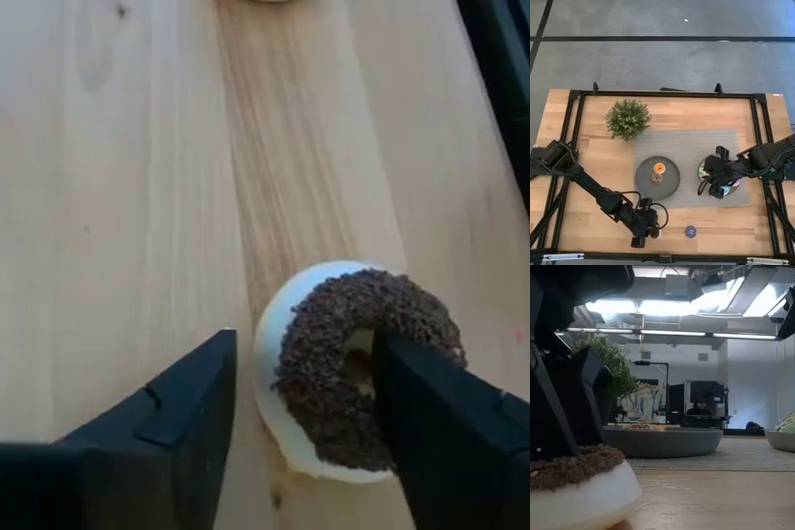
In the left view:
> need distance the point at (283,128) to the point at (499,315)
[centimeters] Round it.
9
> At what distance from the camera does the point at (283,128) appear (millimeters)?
157
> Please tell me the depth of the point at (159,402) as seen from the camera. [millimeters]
68
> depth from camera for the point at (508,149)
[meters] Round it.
0.17
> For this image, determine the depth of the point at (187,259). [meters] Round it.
0.13
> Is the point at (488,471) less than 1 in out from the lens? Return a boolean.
false
